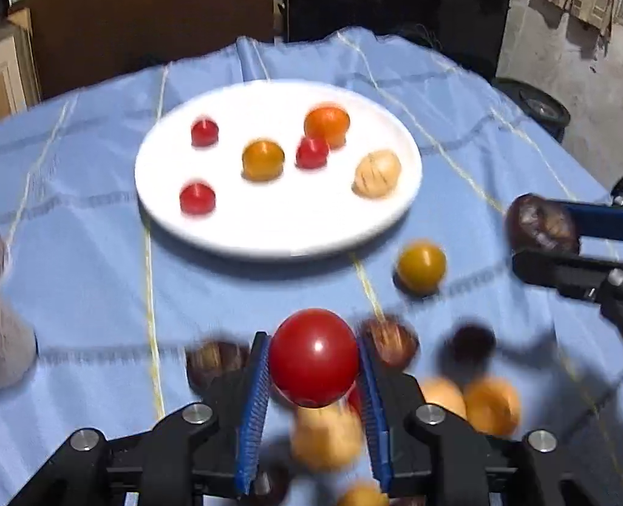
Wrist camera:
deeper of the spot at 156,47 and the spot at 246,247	spot at 156,47
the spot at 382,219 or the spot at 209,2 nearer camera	spot at 382,219
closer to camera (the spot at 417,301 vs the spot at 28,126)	spot at 417,301
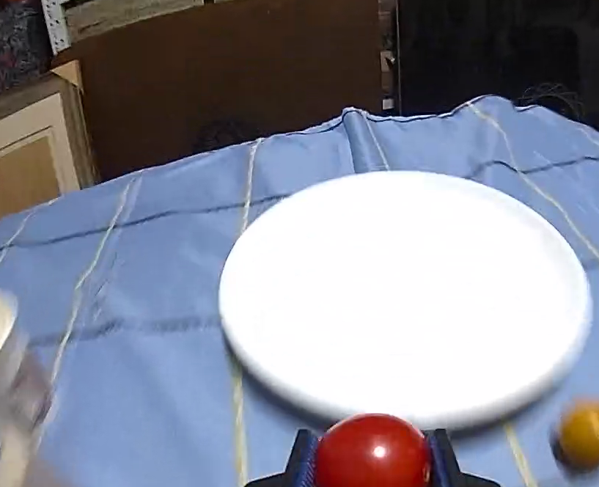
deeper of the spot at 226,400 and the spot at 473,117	spot at 473,117
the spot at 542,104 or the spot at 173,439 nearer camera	spot at 173,439
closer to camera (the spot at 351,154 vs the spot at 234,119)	spot at 351,154
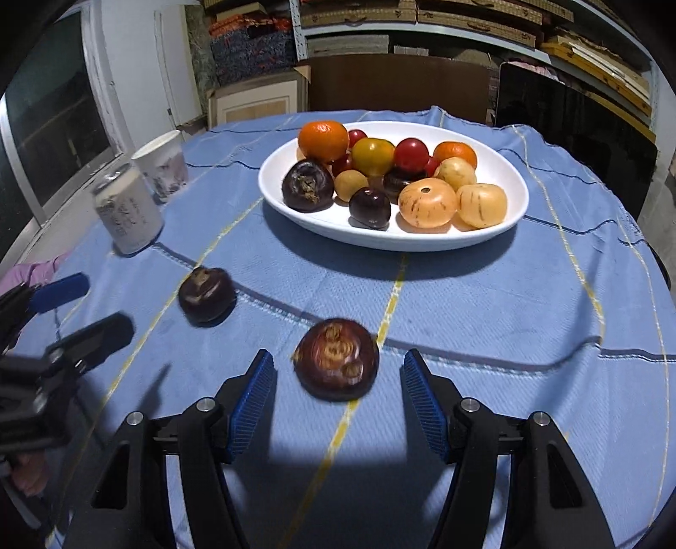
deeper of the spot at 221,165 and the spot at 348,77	spot at 348,77
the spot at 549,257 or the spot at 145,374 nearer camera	spot at 145,374
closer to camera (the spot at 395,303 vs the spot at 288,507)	spot at 288,507
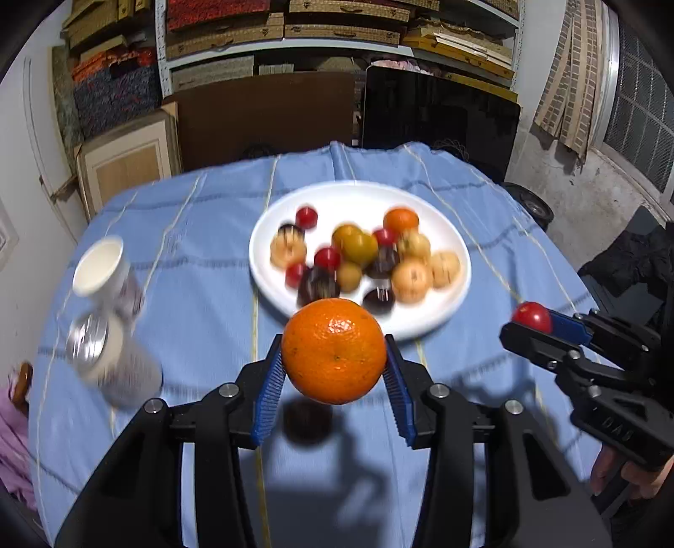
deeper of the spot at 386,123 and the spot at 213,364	spot at 386,123
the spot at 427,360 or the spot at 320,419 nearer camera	spot at 320,419
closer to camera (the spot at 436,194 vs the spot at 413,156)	spot at 436,194
